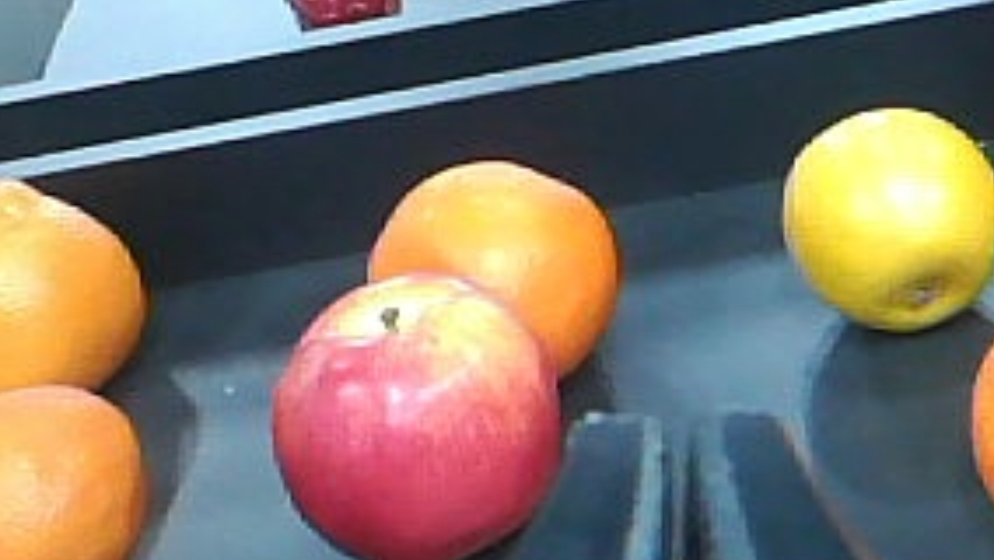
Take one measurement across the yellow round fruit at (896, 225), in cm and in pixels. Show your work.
Physical size ≈ 8.3 cm
Edges: (896, 110), (896, 330)
Size in the image = 330 - 110 = 220 px
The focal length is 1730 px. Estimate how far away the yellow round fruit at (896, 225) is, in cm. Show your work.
Distance = focal length * physical size / size in the image = 1730 * 8.3 / 220 = 65.3 cm
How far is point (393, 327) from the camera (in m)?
0.57
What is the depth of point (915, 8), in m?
0.79
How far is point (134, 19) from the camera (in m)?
1.23
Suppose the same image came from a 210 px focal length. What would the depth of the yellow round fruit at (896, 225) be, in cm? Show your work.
Distance = focal length * physical size / size in the image = 210 * 8.3 / 220 = 7.9 cm
